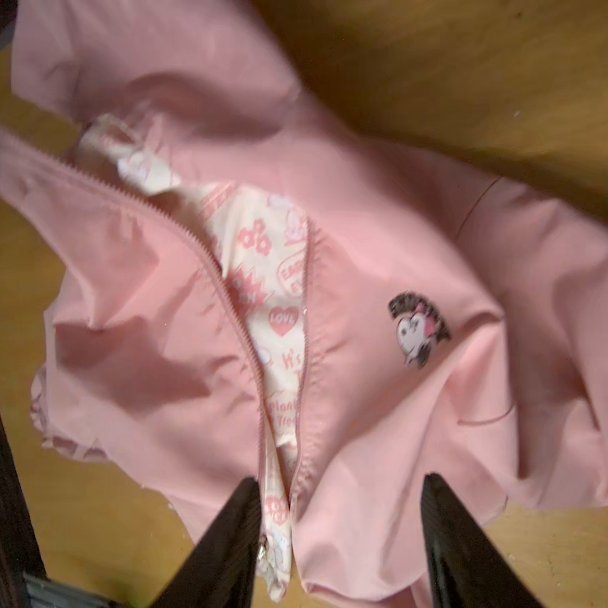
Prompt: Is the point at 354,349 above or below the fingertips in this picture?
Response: Above.

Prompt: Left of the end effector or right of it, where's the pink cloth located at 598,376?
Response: Right.

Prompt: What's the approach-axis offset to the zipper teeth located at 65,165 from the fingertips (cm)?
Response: 18.6 centimetres.

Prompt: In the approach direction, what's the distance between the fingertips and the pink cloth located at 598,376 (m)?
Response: 0.079 metres.

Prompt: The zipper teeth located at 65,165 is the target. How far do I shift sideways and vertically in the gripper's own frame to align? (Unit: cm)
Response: Left 18.2 centimetres, up 6.0 centimetres.

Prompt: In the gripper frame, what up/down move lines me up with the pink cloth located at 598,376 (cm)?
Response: Down 2.5 centimetres.

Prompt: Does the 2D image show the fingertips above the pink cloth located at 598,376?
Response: No.

